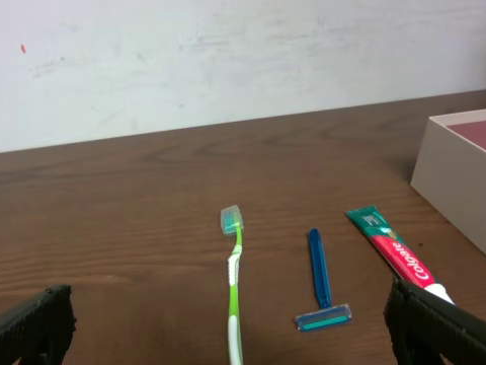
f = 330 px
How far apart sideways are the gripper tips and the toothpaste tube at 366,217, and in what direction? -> 15.3 centimeters right
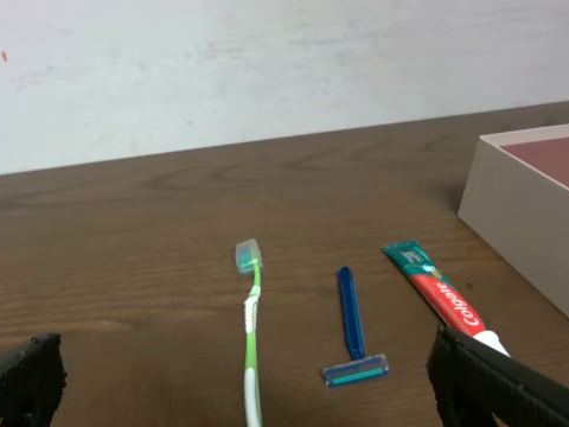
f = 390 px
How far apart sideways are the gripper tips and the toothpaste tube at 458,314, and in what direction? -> 16.1 centimeters right
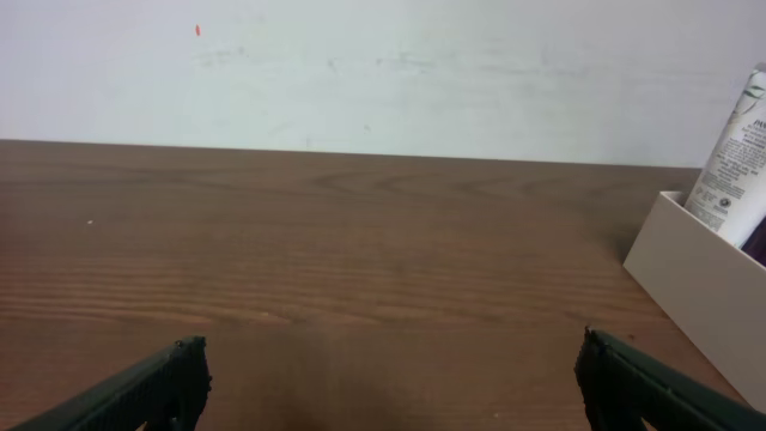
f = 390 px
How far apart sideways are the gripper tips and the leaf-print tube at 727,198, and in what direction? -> 27.7 centimeters right
